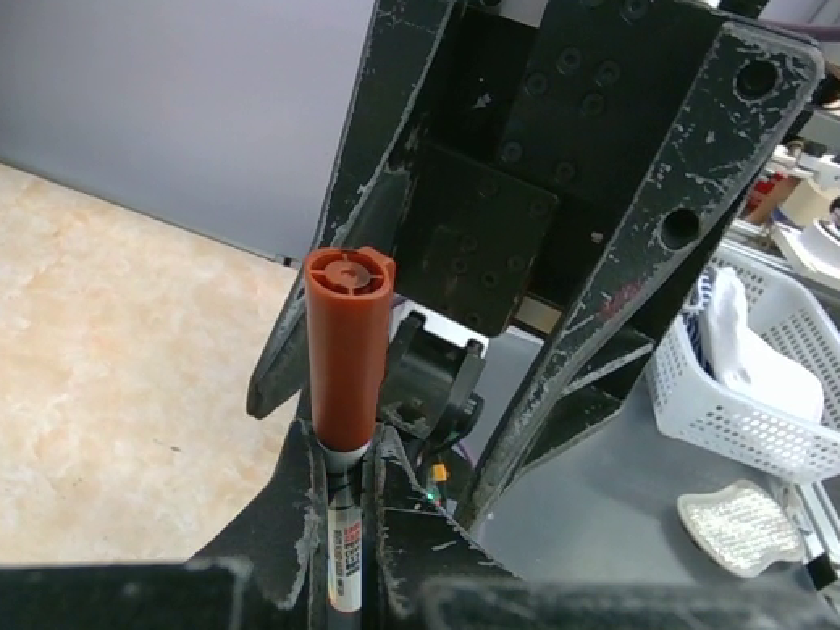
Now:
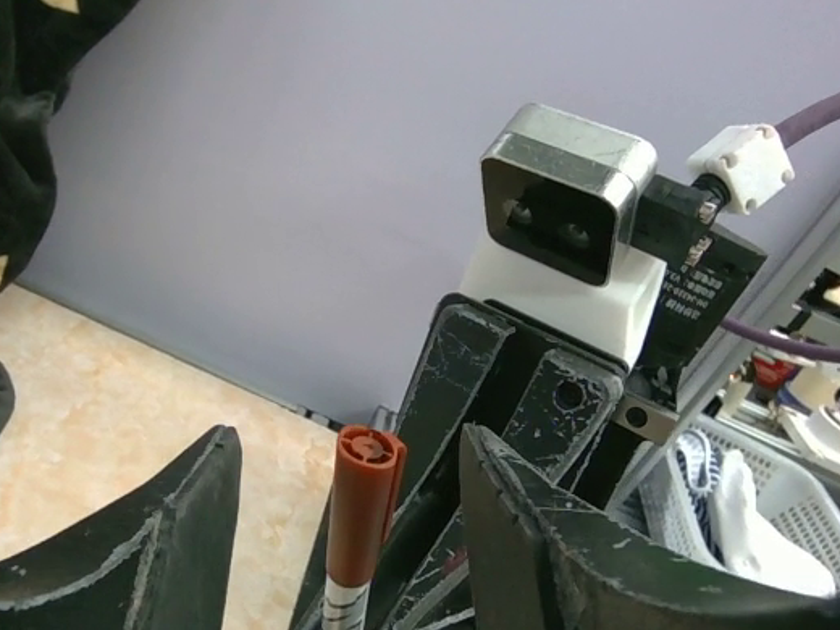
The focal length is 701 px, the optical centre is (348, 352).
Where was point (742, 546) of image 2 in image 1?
[732, 360]
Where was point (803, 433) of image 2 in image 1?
[796, 248]
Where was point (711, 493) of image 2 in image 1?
[703, 311]
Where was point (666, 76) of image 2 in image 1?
out of view
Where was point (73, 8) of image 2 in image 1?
out of view
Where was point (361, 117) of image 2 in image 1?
out of view
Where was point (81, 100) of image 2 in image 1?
out of view
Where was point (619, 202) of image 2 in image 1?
out of view
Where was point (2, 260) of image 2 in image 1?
out of view
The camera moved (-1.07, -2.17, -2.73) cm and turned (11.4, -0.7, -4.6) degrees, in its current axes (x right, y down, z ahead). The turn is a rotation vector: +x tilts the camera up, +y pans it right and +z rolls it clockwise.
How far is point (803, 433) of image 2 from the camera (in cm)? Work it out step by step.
Same point in image 1: (796, 248)
Lens distortion: small
With the camera's turn undone = (796, 248) rotated by (-11.4, 0.7, 4.6) degrees = (807, 425)
Parallax in y = 425 − 433 = -8 px, too small to triangulate
Depth ≈ 126.8 cm
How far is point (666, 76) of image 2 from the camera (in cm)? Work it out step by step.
Same point in image 1: out of view, so can't triangulate
Depth ≈ 64.5 cm
